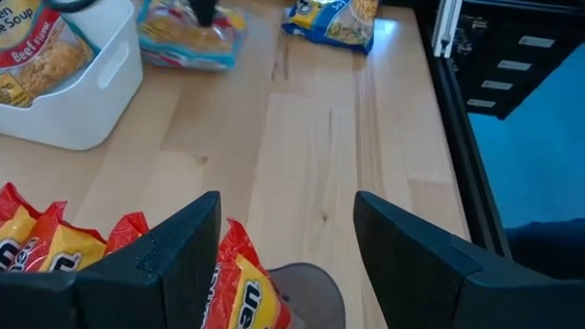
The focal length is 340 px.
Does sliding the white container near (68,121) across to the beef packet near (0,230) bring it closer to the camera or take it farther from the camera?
closer

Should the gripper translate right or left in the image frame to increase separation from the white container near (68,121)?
right

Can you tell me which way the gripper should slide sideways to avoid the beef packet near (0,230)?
right

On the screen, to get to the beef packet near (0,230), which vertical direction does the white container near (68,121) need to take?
down

